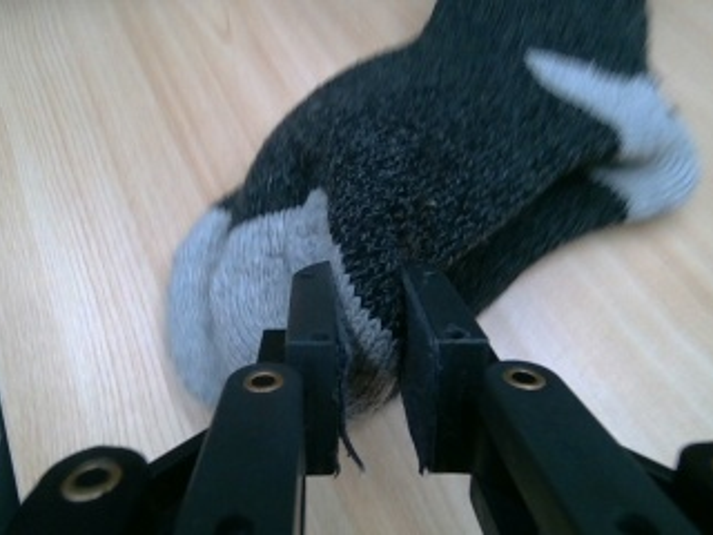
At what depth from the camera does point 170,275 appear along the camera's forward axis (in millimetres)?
166

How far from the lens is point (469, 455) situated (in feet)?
0.26

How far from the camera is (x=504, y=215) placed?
0.470 ft

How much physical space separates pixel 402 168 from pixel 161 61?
14.5cm

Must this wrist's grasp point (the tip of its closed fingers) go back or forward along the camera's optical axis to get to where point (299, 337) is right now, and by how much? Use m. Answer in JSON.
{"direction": "back", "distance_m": 0.038}

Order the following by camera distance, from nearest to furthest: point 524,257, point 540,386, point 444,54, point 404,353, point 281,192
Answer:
1. point 540,386
2. point 404,353
3. point 281,192
4. point 524,257
5. point 444,54

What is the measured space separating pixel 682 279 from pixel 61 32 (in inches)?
11.18

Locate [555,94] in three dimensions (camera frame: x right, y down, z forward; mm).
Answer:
(74, -64, 185)

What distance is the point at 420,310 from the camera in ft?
0.28

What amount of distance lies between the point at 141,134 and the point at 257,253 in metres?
0.10

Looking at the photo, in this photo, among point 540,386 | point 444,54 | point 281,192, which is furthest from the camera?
point 444,54

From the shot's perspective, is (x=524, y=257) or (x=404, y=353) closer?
(x=404, y=353)

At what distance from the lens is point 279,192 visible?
0.455 feet

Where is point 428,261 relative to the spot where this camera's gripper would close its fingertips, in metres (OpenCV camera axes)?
(0.016, -0.008, 0.010)

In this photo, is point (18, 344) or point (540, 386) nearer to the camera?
point (540, 386)

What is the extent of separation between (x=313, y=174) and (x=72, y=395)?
0.10 metres

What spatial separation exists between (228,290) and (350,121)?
0.06 m

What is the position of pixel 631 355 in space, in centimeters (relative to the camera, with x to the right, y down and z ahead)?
(9.1, 2.9, 16.7)

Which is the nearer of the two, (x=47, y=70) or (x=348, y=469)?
(x=348, y=469)

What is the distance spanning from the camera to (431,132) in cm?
15.8

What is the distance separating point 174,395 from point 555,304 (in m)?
0.13

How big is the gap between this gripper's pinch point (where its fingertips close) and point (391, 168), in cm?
4.0

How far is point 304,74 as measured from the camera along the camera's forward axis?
21.5 cm

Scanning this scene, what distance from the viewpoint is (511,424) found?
0.06 m

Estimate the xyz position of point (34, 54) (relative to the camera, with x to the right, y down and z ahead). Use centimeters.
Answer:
(-14.7, -9.7, 21.1)

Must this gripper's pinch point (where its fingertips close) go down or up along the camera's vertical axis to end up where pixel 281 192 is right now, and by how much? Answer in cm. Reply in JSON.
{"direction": "up", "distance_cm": 2.8}

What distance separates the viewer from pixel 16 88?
0.658ft
